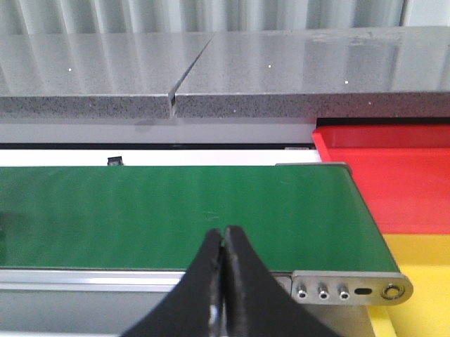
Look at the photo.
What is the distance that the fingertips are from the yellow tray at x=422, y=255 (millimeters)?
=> About 287 mm.
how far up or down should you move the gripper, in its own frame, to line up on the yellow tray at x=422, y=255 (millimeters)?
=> Down 128 mm.
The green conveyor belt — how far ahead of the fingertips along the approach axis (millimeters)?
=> About 169 mm.
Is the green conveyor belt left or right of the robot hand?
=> Left.
